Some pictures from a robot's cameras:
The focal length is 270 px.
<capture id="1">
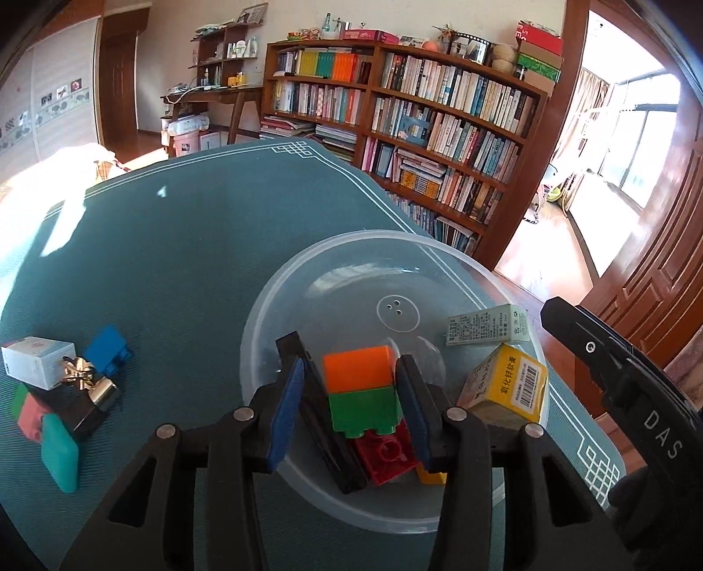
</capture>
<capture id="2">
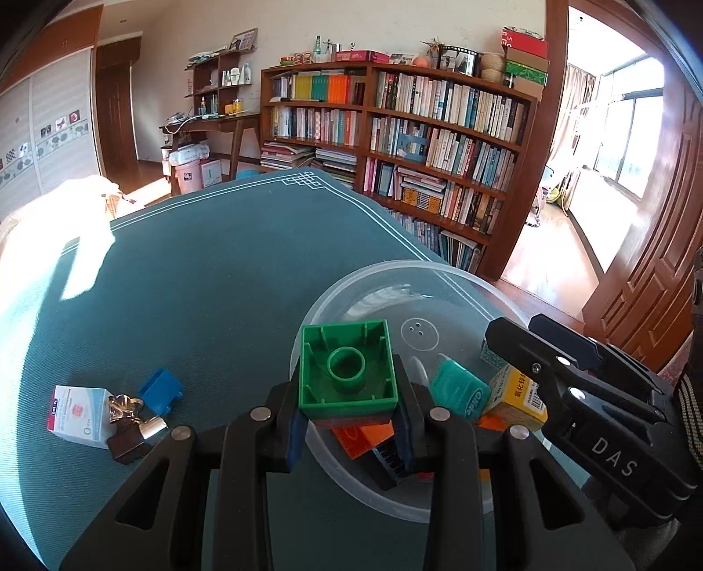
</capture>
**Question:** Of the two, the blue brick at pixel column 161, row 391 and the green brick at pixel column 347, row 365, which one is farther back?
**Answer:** blue brick

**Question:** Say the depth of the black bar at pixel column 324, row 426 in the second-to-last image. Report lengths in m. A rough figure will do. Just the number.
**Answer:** 0.13

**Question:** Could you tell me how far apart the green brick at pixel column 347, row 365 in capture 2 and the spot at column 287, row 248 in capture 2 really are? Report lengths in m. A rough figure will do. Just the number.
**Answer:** 0.25

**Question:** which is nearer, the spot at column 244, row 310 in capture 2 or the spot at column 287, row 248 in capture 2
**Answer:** spot at column 244, row 310 in capture 2

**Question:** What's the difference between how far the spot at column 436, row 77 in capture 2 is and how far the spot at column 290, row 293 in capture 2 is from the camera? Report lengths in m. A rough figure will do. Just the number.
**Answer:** 0.65

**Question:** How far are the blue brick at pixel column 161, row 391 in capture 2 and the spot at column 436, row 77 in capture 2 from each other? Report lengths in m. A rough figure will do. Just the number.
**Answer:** 1.44

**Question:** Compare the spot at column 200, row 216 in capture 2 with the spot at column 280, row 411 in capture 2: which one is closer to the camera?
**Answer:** spot at column 280, row 411 in capture 2

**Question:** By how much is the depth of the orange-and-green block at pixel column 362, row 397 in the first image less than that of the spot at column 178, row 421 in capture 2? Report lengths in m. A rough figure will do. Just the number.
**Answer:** 0.04

